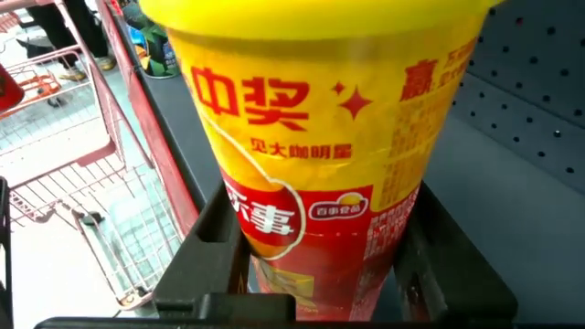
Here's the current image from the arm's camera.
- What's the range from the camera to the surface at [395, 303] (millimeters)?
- 206 mm.
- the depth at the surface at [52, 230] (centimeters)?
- 120 cm.
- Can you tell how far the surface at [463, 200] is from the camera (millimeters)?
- 263 mm.
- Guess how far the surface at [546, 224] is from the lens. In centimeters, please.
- 25 cm.
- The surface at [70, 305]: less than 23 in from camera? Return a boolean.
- False
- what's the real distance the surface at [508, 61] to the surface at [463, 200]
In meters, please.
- 0.14 m.
